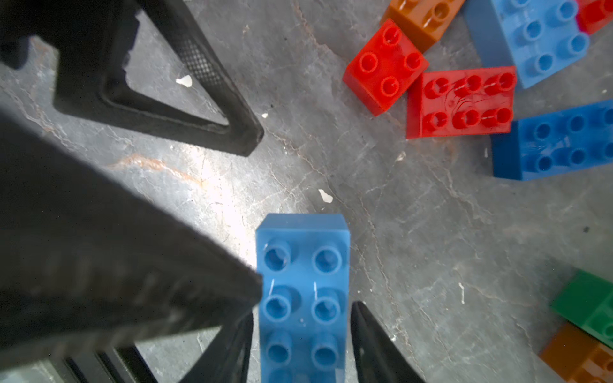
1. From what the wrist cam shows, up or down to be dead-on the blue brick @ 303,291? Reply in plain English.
Pointing the TCP at the blue brick @ 303,291 means moving it in the image up.
